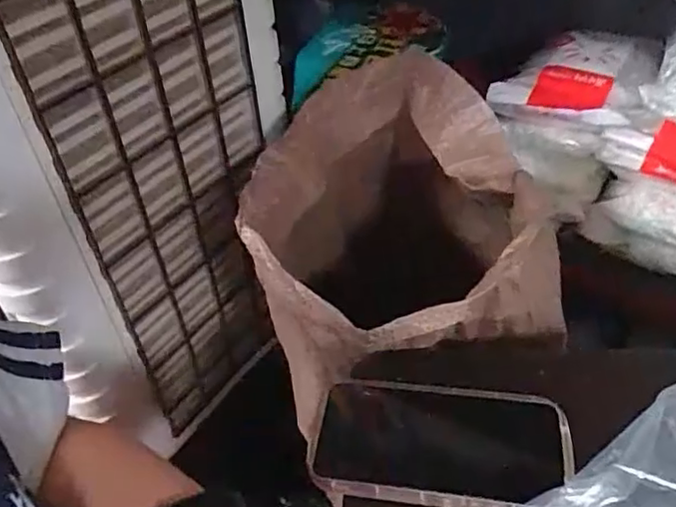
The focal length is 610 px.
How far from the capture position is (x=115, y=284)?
0.66 metres

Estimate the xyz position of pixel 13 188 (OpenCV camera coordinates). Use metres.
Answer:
(-0.274, -0.055, 0.519)

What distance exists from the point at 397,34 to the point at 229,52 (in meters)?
0.40

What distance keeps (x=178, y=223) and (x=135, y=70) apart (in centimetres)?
18.9

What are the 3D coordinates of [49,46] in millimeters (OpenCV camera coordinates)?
(-246, -177, 525)

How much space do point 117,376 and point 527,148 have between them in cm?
60.2

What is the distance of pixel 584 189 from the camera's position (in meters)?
0.83

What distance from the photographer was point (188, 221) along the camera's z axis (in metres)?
0.72

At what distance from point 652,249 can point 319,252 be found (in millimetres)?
445

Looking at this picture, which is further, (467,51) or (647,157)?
(467,51)

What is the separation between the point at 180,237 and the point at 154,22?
241mm

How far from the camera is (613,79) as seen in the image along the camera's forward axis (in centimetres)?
79.1

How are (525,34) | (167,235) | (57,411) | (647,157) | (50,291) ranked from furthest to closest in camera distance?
1. (525,34)
2. (647,157)
3. (167,235)
4. (50,291)
5. (57,411)

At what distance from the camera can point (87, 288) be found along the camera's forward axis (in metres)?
0.62

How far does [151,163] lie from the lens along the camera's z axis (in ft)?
2.10

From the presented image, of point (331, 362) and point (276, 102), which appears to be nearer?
point (331, 362)

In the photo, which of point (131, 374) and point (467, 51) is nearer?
point (131, 374)

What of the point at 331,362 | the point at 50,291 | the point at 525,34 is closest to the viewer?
the point at 331,362

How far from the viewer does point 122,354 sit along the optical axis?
2.261 ft

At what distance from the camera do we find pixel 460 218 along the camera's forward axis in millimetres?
879

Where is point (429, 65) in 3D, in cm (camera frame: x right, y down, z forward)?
(10.5, -21.5, 70.1)

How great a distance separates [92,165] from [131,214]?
7.6 centimetres

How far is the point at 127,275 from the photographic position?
2.241ft
